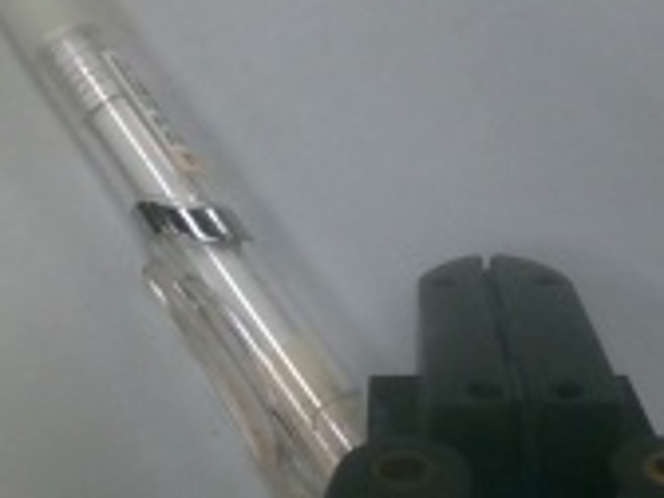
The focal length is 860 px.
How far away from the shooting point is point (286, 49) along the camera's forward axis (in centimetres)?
13.4

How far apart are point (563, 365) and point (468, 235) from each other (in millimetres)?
43

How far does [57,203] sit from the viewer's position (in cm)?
12.9

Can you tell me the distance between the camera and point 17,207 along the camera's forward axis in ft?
0.427

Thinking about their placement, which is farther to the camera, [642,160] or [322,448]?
[642,160]

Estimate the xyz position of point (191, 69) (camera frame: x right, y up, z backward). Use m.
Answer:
(-0.021, 0.027, -0.135)

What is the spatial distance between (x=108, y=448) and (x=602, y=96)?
8.4cm

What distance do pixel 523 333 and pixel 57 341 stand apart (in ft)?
0.225

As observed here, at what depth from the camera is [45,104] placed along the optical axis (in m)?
0.136

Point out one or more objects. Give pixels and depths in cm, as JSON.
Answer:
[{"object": "pen", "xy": [171, 223], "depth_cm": 12.5}]

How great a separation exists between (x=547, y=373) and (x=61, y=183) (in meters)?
0.083

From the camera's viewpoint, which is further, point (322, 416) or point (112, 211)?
point (112, 211)

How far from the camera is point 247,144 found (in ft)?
0.422

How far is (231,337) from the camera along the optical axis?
118mm

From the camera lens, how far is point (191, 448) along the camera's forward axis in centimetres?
11.3

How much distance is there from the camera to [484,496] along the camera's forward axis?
73mm

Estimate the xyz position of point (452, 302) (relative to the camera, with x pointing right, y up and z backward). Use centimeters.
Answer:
(1.3, -0.6, -8.9)
